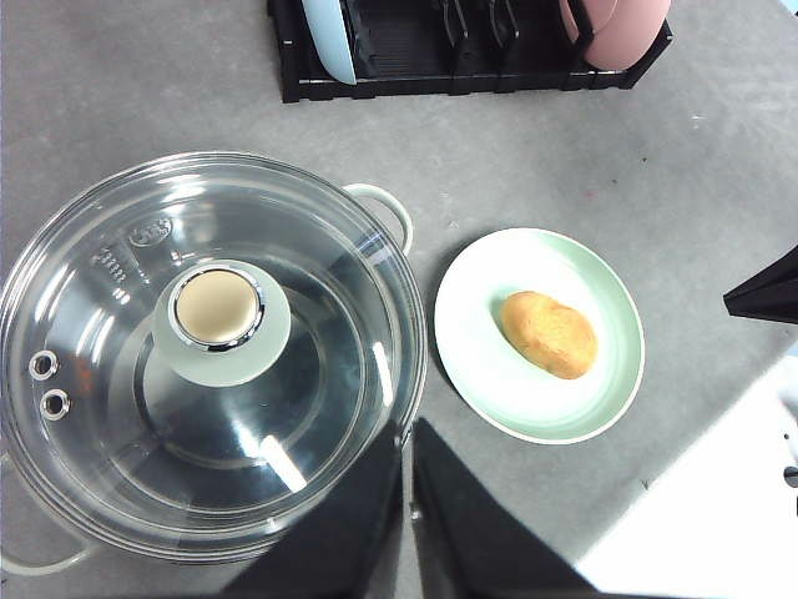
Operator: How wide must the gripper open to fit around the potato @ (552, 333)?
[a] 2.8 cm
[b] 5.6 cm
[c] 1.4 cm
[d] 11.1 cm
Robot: [b] 5.6 cm
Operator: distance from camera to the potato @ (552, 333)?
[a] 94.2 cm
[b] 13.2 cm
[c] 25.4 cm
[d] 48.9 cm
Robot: [d] 48.9 cm
